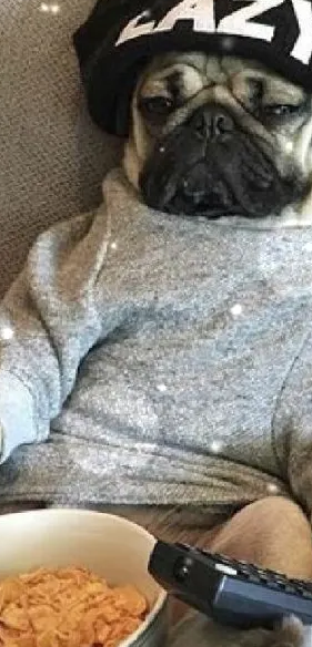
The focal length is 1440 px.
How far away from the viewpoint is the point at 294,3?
103 centimetres

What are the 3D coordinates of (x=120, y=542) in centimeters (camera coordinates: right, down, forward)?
(-2, 15, 99)

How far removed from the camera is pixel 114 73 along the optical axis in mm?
1138

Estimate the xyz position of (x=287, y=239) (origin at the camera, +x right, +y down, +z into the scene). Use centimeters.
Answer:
(10, -6, 110)

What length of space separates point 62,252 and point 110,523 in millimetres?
301

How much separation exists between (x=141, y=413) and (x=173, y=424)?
0.09ft

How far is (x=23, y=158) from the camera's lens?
4.25 ft

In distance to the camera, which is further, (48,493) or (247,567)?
(48,493)

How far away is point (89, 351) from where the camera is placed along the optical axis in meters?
1.17

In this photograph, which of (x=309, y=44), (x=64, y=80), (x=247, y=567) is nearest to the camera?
(x=247, y=567)

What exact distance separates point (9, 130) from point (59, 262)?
6.6 inches

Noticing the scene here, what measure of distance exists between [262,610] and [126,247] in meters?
0.42

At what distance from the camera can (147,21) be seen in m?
1.09

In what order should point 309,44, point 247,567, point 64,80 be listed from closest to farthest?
1. point 247,567
2. point 309,44
3. point 64,80

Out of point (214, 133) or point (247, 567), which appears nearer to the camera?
point (247, 567)

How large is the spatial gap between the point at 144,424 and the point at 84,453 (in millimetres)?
52

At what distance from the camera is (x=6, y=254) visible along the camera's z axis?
131cm

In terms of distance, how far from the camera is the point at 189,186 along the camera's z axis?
3.53 ft

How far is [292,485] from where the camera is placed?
1.05 m

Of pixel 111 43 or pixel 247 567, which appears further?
pixel 111 43

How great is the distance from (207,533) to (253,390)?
0.11m

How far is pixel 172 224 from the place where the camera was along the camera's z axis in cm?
113

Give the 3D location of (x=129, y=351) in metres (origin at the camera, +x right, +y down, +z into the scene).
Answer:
(-0.02, 0.02, 1.13)
